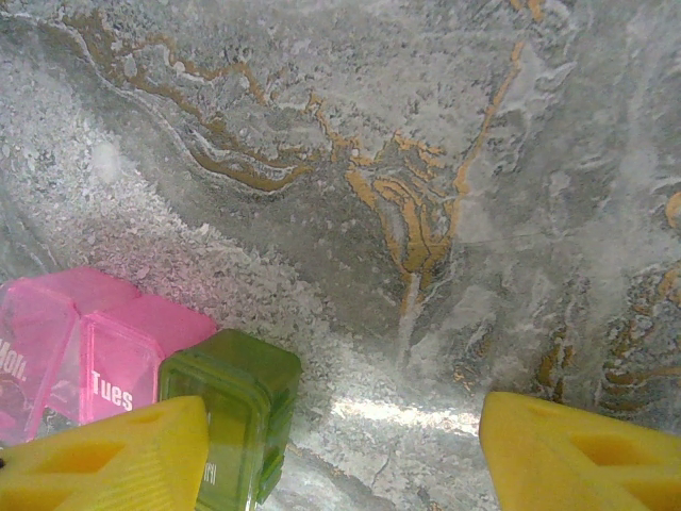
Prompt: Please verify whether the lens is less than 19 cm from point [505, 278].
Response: Yep

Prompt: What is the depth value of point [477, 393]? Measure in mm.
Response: 94

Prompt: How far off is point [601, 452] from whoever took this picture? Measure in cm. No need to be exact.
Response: 7

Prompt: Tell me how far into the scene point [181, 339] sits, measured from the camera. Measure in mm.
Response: 105

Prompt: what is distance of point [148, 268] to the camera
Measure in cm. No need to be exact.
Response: 13

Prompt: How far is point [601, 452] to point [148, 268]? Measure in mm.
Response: 121

